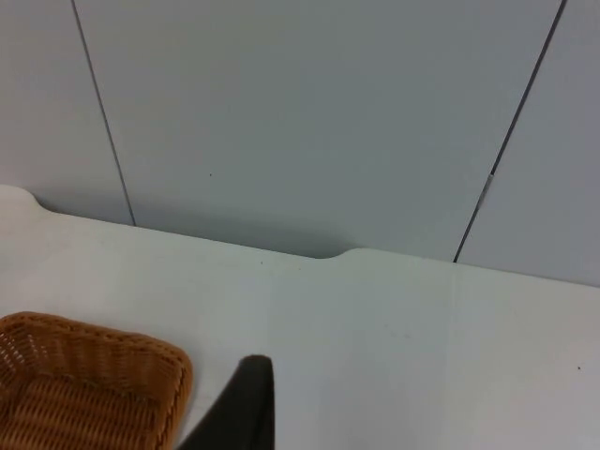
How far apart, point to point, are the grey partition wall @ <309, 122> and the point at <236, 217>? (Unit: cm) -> 18.5
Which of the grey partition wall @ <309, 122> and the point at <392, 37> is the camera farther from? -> grey partition wall @ <309, 122>
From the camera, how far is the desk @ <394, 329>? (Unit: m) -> 0.622
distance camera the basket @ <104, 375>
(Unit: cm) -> 55.1
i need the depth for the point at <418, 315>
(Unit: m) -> 0.636
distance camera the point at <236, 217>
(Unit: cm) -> 70.3
